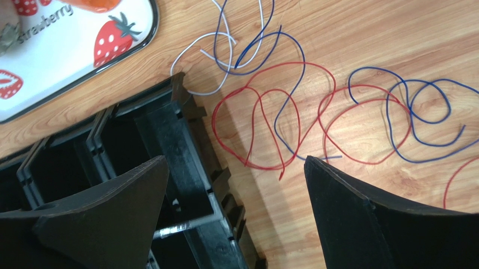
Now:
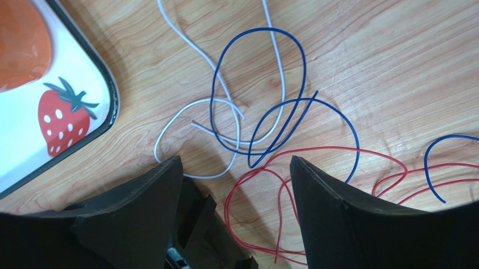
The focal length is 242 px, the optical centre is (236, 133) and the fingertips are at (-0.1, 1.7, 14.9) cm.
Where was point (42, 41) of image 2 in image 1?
out of view
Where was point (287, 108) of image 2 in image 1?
[264, 43]
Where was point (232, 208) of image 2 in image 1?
[218, 123]
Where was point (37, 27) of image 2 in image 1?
out of view
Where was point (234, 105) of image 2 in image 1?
[230, 36]
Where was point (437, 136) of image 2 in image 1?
[356, 68]
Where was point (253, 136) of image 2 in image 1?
[239, 61]
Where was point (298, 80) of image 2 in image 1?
[272, 24]
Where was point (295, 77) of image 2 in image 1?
[270, 22]
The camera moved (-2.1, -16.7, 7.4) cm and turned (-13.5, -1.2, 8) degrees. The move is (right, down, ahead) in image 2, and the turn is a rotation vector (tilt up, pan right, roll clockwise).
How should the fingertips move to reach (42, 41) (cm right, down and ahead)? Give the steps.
In image 1: out of view, so can't triangulate
Estimated depth ≈ 19.1 cm
Right of the camera ≈ -15.5 cm
Down from the camera ≈ -7.4 cm
From the fingertips = (right, down, depth) - fingertips = (-15.5, -7.4, 19.1) - (-0.1, 1.7, 14.9) = (-15.4, -9.1, 4.2) cm
Between the fingers? no
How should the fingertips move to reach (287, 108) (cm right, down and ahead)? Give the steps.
In image 1: (264, 43)
Lens distortion: small
Corrected for the turn = (264, 43) rotated by (13.5, 1.2, -8) degrees = (254, -34)
Parallax in y = -34 - 108 = -142 px
Pixels from centre = -34 - 133 = -167 px
Depth = (focal length × move down - pixels from centre × move ahead) / parallax = (242 × (-16.7) - (-167) × 7.4) / (-142) = (-4041.4 - (-1235.8)) / (-142) = -2805.6 / (-142) = 19.8 cm
Right of the camera = (x - centre x) × depth / focal length = (287 - 236) × 19.8 / 242 = 4.2 cm
Down from the camera = (y - centre y) × depth / focal length = (108 - 133) × 19.8 / 242 = -2.0 cm
From the fingertips = (right, down, depth) - fingertips = (4.2, -2.0, 19.8) - (-0.1, 1.7, 14.9) = (4.3, -3.7, 4.9) cm
Between the fingers? no
